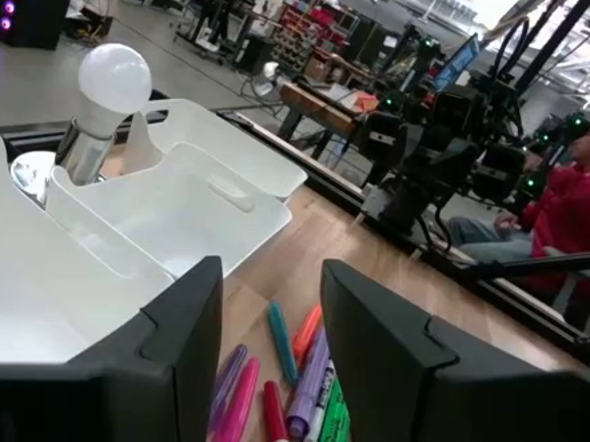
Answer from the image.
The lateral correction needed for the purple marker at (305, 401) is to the right.
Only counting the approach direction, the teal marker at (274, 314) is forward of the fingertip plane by 24 cm.
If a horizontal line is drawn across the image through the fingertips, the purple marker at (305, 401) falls below it.
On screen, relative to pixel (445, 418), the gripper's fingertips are higher.
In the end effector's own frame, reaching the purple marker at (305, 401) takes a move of 4 cm right, 18 cm down and 15 cm forward.
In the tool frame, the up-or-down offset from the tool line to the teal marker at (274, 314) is 17 cm down.
